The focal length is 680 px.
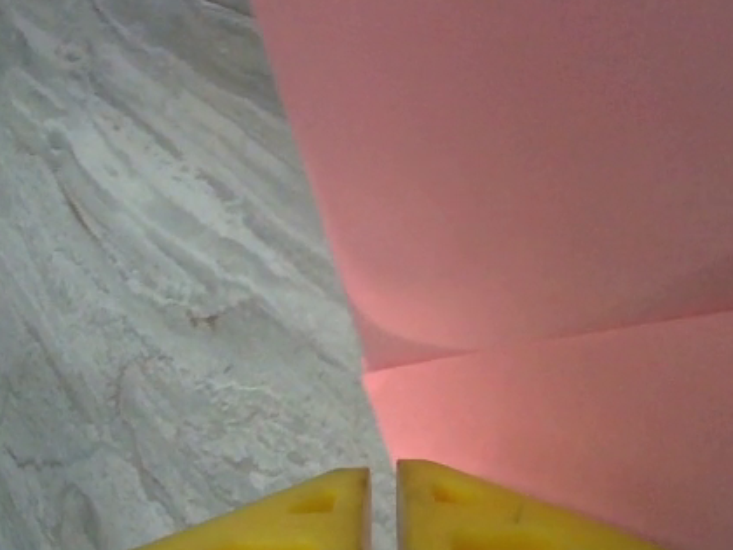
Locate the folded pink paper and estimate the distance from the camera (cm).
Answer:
(602, 133), 9.6 cm

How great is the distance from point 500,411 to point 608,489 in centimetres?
2.0

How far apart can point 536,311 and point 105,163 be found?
0.127m

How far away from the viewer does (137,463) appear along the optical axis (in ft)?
0.654

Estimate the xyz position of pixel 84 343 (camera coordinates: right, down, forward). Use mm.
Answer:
(-85, 20, 208)

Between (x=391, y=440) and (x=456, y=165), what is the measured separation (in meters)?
0.054

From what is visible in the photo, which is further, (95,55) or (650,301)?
(95,55)

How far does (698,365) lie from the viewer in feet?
0.303

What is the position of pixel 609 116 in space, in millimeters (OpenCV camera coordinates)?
(35, -23, 95)

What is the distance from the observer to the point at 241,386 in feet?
0.529

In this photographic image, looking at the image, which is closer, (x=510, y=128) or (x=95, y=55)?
(x=510, y=128)

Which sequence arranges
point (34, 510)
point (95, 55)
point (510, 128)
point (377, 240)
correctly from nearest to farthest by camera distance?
1. point (510, 128)
2. point (377, 240)
3. point (95, 55)
4. point (34, 510)

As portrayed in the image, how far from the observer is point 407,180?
120mm

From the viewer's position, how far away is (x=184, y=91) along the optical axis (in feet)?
0.509

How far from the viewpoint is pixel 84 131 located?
0.187 meters

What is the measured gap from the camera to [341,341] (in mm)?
137

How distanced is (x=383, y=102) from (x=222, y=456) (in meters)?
0.099

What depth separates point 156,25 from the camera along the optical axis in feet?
0.517
